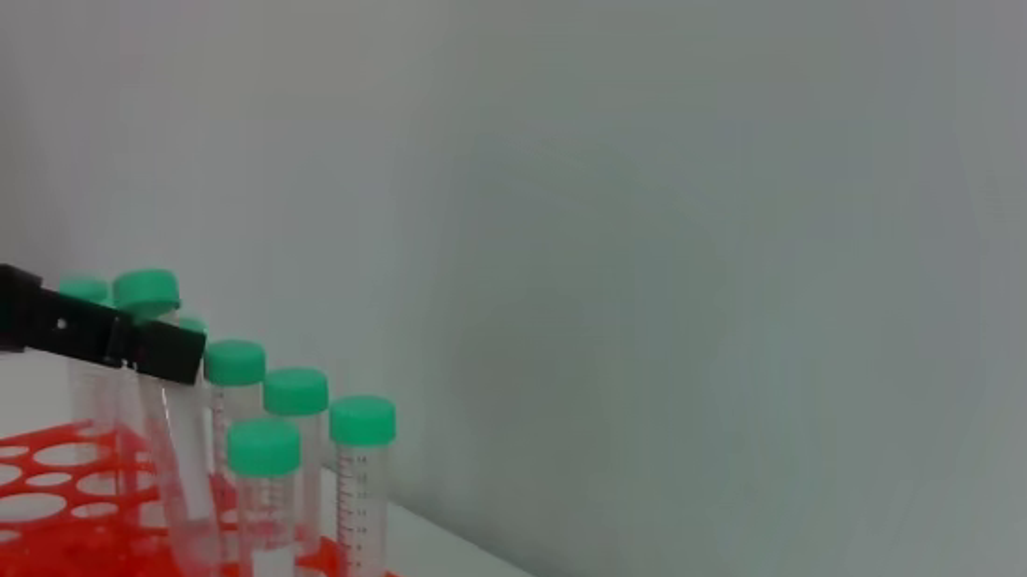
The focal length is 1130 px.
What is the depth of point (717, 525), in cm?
45.9
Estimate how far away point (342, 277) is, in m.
0.571
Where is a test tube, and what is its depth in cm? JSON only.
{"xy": [363, 419], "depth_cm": 36.5}
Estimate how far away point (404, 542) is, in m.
0.555
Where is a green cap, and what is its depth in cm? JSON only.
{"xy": [264, 447], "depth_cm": 33.8}
